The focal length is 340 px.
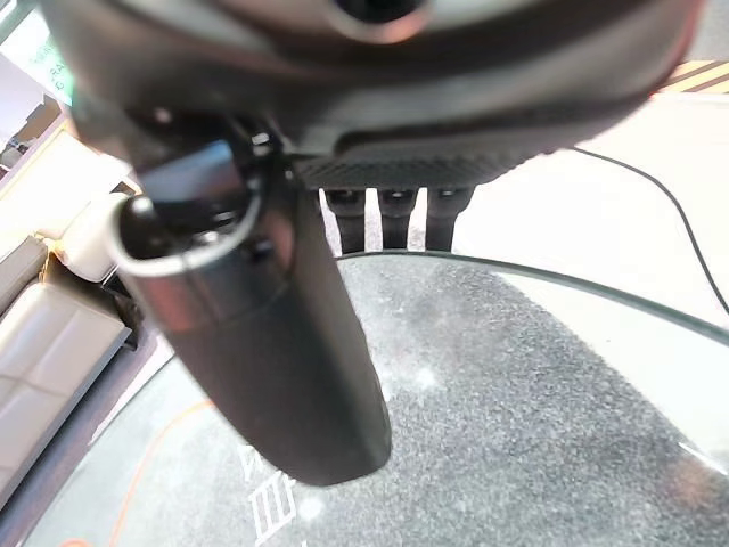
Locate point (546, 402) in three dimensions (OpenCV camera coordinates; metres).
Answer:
(0.083, 0.056, 0.158)

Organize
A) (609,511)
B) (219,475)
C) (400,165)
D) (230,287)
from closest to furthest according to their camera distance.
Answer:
(230,287), (400,165), (609,511), (219,475)

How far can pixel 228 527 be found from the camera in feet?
0.472

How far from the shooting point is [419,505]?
0.172 m

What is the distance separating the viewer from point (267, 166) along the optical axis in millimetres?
57

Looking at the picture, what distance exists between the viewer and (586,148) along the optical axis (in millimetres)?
508

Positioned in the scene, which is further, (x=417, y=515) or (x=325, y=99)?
(x=417, y=515)

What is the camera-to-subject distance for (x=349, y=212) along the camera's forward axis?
0.479ft

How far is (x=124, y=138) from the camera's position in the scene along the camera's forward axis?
0.051m

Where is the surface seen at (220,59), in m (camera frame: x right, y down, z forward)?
(-0.020, -0.030, 0.046)

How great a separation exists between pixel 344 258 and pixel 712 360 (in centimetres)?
15.7

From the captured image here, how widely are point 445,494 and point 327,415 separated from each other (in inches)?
5.25

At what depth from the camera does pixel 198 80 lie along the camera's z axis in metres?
0.048

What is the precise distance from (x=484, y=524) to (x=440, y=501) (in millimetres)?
22

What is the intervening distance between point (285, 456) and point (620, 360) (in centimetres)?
15.2

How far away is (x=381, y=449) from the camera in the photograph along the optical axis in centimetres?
8.1

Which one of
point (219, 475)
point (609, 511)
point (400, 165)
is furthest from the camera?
point (219, 475)

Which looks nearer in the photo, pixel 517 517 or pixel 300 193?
pixel 300 193

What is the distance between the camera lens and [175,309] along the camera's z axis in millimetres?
52

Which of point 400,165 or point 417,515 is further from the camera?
point 417,515

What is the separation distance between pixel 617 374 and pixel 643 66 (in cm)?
14.0

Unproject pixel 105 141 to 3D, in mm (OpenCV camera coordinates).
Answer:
(-40, -21, 52)

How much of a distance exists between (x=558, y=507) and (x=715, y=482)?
55mm
